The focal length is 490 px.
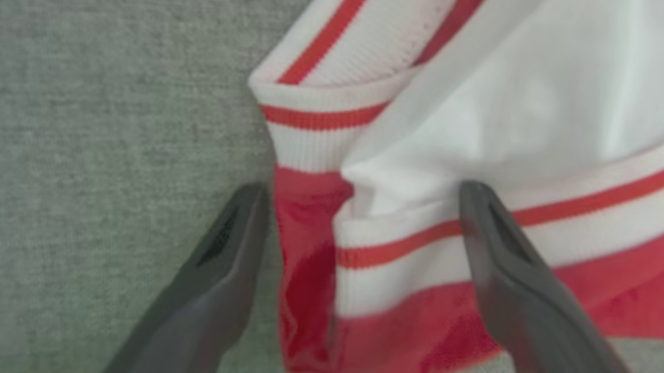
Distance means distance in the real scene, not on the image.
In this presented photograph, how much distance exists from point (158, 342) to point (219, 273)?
0.57 inches

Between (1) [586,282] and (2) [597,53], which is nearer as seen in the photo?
(2) [597,53]

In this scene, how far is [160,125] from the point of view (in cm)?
8.7

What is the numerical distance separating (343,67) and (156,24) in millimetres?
33

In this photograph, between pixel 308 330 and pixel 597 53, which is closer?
pixel 597 53

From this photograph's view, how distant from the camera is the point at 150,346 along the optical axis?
0.223 feet

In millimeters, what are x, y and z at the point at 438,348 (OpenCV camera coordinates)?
(23, 34, 104)

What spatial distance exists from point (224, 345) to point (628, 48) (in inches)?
3.27

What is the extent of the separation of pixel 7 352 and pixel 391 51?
0.304 ft

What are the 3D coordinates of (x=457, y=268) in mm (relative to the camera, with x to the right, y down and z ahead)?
(26, 17, 102)

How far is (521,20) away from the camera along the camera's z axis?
79mm

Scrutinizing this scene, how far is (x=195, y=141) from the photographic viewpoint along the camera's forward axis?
0.292 ft

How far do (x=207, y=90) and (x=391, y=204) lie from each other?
0.131 ft

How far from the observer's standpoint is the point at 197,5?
83 millimetres

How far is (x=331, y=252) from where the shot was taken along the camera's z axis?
97mm

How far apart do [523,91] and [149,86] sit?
0.066 metres

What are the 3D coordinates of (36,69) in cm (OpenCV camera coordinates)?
(-5.0, -2.0, 8.2)

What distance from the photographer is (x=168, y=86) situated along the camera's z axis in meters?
0.086

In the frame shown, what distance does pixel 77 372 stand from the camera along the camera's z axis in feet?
0.322

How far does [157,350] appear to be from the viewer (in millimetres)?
68
